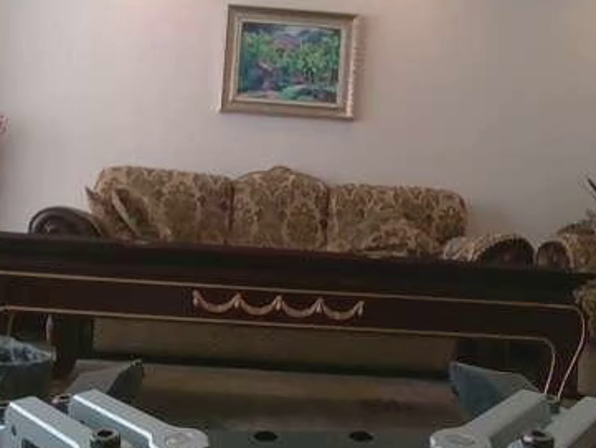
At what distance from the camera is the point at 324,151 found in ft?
12.718

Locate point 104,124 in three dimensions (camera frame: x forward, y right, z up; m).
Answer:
(3.784, -1.146, 0.587)

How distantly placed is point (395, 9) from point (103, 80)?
5.958 ft

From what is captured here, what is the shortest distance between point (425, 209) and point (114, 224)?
64.90 inches

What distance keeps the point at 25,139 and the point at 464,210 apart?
2.560 m

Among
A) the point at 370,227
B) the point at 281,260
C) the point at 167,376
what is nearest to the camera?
the point at 281,260

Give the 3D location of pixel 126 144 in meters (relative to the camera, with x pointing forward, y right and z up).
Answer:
(3.786, -1.018, 0.469)

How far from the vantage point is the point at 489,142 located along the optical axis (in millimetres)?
3952

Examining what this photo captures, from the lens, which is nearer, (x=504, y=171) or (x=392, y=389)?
(x=392, y=389)

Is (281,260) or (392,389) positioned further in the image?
(392,389)

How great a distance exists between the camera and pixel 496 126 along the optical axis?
3.963m

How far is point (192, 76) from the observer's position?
384.6 cm

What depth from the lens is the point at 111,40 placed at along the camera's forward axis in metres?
3.823

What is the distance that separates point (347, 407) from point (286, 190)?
1.596 m

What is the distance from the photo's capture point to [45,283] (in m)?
1.671

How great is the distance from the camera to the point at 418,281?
5.737 ft

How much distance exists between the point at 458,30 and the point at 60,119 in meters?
2.456

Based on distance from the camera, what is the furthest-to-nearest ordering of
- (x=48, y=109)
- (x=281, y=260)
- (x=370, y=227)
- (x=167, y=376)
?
1. (x=48, y=109)
2. (x=370, y=227)
3. (x=167, y=376)
4. (x=281, y=260)

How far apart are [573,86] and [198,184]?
2359mm

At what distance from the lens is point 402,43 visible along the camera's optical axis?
3960mm

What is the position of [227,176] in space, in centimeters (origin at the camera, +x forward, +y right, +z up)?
(382.0, -42.3, 28.3)

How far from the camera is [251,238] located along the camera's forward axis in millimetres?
3329

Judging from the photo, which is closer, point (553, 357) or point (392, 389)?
point (553, 357)
